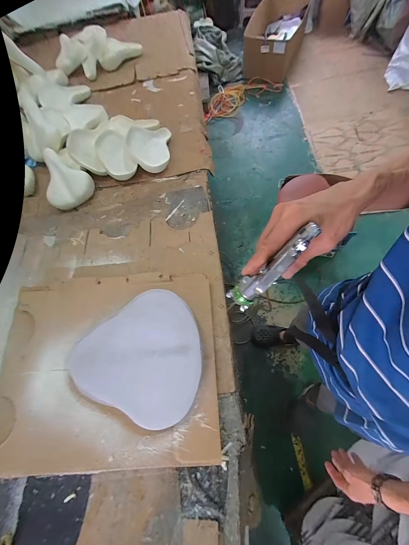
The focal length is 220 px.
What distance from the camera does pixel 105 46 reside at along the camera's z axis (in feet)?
4.413

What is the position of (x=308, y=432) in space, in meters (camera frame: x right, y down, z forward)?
(0.543, 0.835, 1.149)

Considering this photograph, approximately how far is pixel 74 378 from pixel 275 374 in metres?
1.093

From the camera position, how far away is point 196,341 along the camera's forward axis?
0.629 meters

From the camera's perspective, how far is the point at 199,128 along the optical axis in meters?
1.092

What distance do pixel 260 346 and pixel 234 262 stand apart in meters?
0.577

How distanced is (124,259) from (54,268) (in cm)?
24.4

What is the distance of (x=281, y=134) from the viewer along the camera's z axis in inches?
77.10

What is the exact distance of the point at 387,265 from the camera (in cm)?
30.7

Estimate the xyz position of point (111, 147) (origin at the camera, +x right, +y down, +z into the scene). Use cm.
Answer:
(-39.2, -52.4, 94.0)

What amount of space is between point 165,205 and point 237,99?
2043 mm

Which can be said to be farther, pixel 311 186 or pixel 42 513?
pixel 311 186

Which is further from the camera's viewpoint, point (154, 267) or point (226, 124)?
point (226, 124)

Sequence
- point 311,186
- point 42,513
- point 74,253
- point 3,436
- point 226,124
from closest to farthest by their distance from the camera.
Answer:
1. point 42,513
2. point 3,436
3. point 74,253
4. point 311,186
5. point 226,124

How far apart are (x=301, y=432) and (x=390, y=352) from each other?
1.138 meters

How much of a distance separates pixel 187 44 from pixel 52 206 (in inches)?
52.18

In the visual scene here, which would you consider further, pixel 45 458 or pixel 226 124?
pixel 226 124

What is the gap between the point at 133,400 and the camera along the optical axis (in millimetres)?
568

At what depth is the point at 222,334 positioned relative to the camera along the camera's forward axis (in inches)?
26.47

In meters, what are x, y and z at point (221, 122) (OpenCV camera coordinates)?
(0.162, -1.399, 2.083)

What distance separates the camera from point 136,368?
60.1 centimetres

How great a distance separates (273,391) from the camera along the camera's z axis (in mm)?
1273

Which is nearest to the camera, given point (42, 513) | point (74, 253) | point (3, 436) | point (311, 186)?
point (42, 513)
